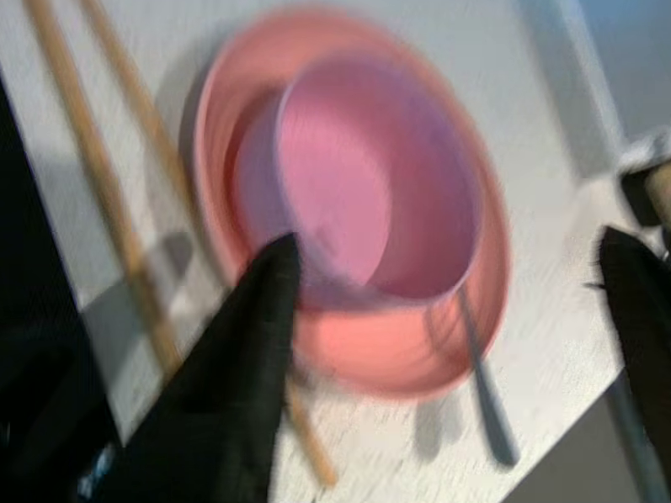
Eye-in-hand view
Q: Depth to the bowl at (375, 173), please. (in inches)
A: 10.4 inches
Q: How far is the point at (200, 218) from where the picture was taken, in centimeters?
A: 21.5 centimeters
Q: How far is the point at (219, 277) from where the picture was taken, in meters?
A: 0.211 meters
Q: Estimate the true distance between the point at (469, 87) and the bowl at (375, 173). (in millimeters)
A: 117 millimeters
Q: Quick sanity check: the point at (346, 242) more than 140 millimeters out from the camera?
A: yes
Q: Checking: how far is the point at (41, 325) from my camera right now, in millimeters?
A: 177 millimeters
